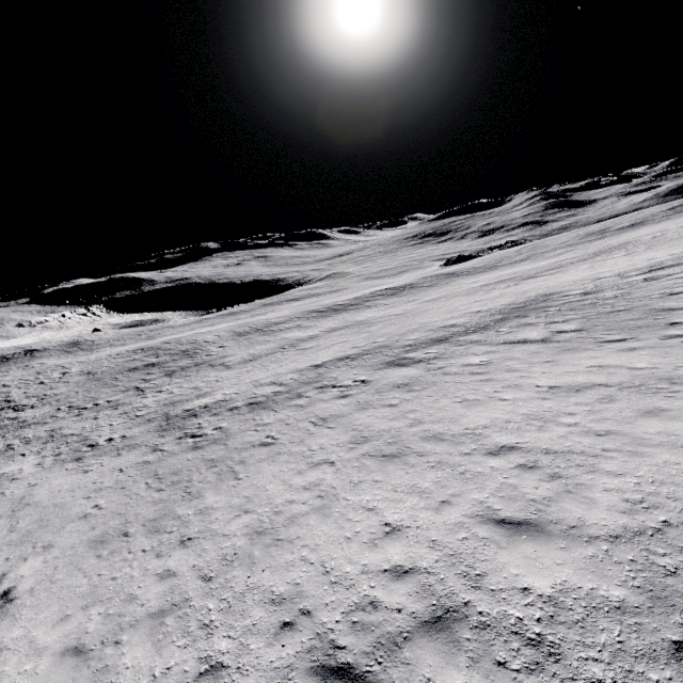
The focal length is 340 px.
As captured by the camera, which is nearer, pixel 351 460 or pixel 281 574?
pixel 281 574

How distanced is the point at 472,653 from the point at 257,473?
8.40 m

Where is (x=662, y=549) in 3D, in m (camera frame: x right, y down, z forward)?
(5.37, 3.48, 5.72)

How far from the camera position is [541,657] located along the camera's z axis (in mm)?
4727

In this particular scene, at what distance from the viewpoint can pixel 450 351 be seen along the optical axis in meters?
18.6

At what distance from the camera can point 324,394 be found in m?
17.8

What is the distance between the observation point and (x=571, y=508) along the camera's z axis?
22.8ft

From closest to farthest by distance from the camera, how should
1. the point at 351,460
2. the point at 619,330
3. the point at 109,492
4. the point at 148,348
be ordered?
1. the point at 351,460
2. the point at 109,492
3. the point at 619,330
4. the point at 148,348

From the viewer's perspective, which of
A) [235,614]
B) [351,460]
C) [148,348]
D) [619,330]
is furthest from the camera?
[148,348]

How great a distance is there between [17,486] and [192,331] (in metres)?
53.2

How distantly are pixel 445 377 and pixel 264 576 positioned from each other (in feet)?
35.6

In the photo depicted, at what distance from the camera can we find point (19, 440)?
83.0 ft

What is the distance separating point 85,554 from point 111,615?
3.62 meters

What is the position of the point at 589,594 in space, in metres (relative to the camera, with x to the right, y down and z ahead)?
(3.87, 3.96, 5.33)

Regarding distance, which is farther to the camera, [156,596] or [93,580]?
[93,580]

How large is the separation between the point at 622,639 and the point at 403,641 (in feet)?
9.95

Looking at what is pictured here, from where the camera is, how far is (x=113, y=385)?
34.6 meters

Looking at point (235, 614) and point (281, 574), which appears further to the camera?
point (281, 574)

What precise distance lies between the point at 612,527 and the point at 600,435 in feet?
10.6

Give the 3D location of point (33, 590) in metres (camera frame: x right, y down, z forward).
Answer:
(-8.40, 6.80, 9.31)

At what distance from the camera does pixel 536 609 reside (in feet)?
17.4

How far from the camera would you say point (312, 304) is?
66.1 metres

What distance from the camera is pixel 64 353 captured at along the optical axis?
7688 centimetres
